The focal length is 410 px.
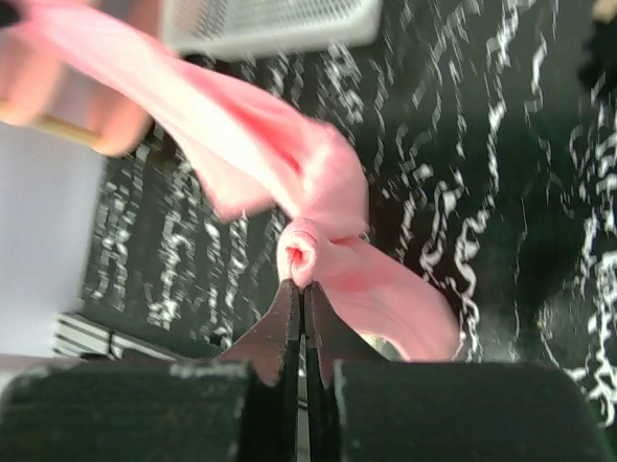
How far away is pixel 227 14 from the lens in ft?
2.28

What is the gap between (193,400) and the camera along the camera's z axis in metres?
0.03

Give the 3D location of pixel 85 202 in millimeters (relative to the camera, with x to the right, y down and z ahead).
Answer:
(-456, -59, 830)

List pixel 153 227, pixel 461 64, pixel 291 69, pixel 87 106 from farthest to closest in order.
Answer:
pixel 87 106
pixel 153 227
pixel 291 69
pixel 461 64

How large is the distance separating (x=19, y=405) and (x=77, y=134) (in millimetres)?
837

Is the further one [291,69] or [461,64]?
[291,69]

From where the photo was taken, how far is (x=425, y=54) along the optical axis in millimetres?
525

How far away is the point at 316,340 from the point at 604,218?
0.44m

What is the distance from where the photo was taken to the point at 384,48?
0.55 meters

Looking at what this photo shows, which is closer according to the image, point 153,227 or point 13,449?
point 13,449

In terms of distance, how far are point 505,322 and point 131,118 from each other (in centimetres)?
69.2

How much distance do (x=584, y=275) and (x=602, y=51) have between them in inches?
9.08

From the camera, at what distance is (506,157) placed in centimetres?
46.3

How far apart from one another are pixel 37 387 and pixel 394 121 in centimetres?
54.0

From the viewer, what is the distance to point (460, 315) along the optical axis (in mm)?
465

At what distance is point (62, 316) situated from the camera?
82.4 cm

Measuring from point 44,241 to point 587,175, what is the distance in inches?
34.54

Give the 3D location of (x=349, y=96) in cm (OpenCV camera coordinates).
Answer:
(5.7, -18.6, 57.0)

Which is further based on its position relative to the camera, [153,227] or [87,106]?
[87,106]

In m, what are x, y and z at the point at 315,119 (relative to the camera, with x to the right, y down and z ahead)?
(0.010, -0.160, 0.591)

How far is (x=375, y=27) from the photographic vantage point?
0.56 metres

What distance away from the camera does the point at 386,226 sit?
20.49 inches

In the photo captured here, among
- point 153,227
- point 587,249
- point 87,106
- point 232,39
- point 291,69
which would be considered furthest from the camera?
point 87,106
